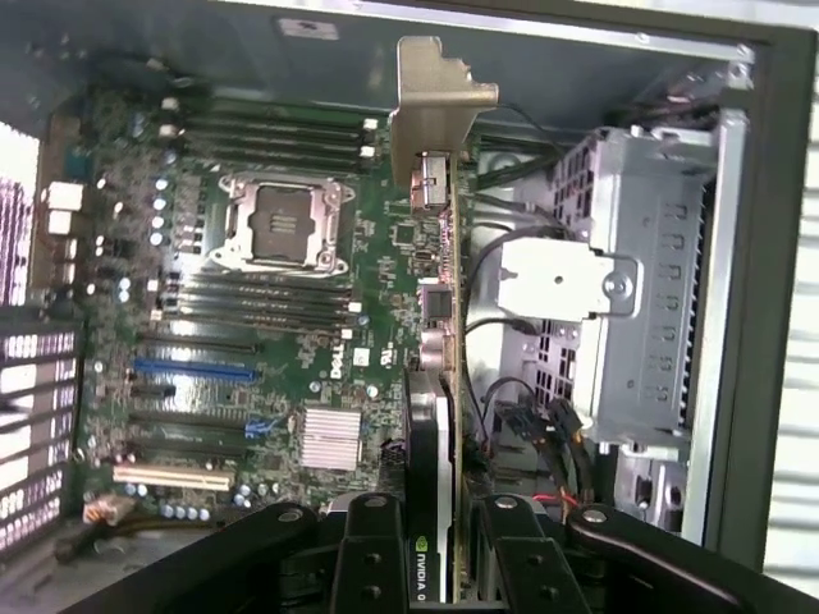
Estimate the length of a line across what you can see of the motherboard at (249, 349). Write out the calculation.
Physical size ≈ 30.8 cm
Edge pixels: (239, 510), (265, 104)
Size in the image = sqrt((265 - 239)^2 + (510 - 104)^2) = 407 px
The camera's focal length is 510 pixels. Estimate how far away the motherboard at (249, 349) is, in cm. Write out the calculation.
Depth = focal length * physical size / size in the image = 510 * 30.8 / 407 = 38.6 cm
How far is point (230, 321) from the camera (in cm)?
38.2
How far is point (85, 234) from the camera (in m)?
0.370
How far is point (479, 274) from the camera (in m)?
0.391
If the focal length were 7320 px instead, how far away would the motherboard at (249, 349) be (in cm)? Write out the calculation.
Depth = focal length * physical size / size in the image = 7320 * 30.8 / 407 = 553.9 cm
